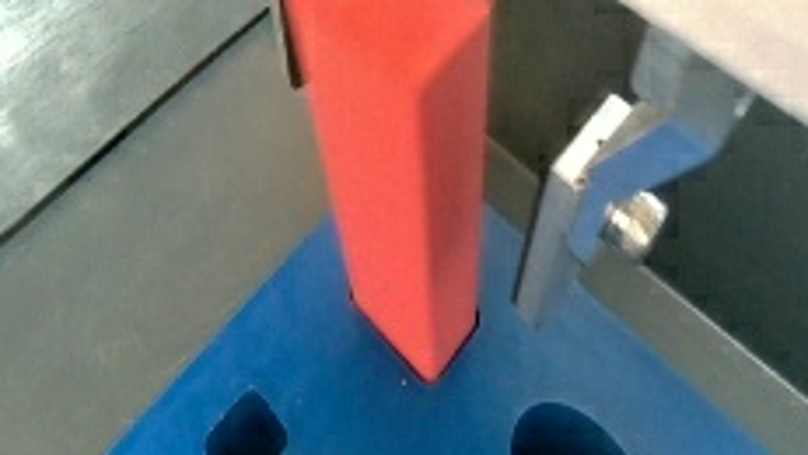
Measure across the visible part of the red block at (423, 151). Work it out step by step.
Actual size ~ 4.4 cm
Endpoints: (319, 146), (484, 154)
Apparent size = sqrt((484 - 319)**2 + (154 - 146)**2) = 165 px
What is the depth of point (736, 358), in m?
0.23
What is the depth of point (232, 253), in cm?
28.1
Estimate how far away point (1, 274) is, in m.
0.29
